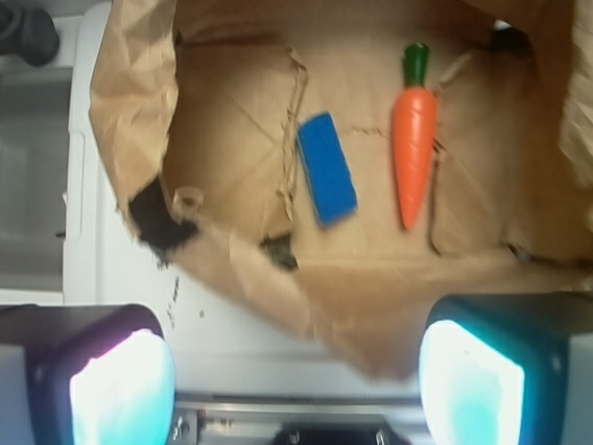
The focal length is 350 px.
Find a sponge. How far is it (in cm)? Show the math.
Position in the image: (327, 168)
Endpoints: (313, 117), (340, 219)
Span in the image = √((340 - 313)² + (219 - 117)²) = 106 px
Real span ≈ 7.1 cm
Depth = focal length × real span / span in the image = 350 × 7.1 / 106 = 23.4 cm
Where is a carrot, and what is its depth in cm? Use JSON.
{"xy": [413, 155], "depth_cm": 23.3}
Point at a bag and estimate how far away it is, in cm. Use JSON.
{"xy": [551, 76], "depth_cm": 18.8}
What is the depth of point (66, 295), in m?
0.248
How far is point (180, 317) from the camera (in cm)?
24.5
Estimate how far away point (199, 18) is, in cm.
22.9
